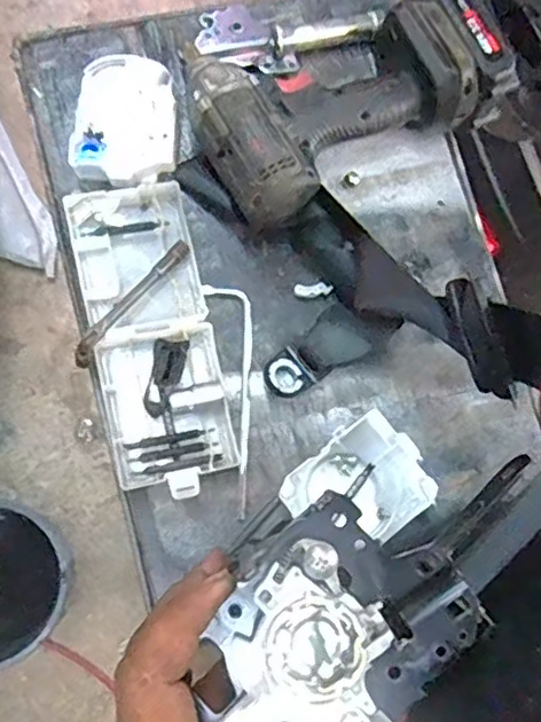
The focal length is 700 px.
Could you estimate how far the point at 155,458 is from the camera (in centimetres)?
49.7

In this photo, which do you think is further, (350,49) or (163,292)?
(350,49)

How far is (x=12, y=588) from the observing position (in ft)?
4.211

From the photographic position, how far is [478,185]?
3.579 feet

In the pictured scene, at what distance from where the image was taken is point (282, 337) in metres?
0.541

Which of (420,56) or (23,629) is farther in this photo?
(23,629)

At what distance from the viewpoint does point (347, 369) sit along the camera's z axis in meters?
0.538

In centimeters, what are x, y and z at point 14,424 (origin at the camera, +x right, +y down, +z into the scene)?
(-50.3, 12.7, 138.4)

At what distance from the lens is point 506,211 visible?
1.087 m

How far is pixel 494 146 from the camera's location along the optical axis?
1027 millimetres

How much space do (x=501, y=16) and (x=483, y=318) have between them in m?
0.847

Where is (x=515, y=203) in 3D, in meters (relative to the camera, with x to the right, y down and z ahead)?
(0.374, -0.240, 1.067)

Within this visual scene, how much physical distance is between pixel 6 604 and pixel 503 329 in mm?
1157

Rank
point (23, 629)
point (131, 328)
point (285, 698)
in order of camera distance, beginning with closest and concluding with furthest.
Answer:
point (285, 698) < point (131, 328) < point (23, 629)

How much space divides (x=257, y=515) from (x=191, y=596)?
25.4 cm

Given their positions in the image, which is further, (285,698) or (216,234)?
(216,234)

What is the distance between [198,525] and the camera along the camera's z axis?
50.0 centimetres

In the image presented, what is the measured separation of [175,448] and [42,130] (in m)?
0.277

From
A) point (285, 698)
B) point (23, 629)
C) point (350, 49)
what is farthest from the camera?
point (23, 629)

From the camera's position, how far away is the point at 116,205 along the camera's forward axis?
21.12 inches

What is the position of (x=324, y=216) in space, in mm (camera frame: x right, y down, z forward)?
(43, -112, 547)

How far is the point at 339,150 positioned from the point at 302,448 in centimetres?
24.2

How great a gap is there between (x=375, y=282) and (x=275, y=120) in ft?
0.468
